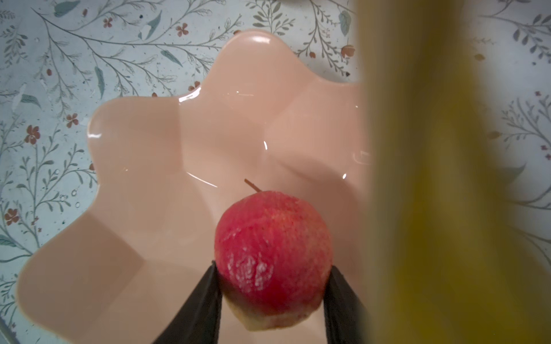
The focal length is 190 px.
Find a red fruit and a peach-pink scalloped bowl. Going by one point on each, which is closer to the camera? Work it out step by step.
Red fruit: pixel (272, 238), depth ≈ 7.8 cm
Peach-pink scalloped bowl: pixel (268, 124), depth ≈ 14.0 cm
Comparison: 7.8 < 14.0
Closer to the camera: red fruit
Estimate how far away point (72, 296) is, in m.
0.112
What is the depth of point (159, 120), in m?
0.129
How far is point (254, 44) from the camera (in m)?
0.108
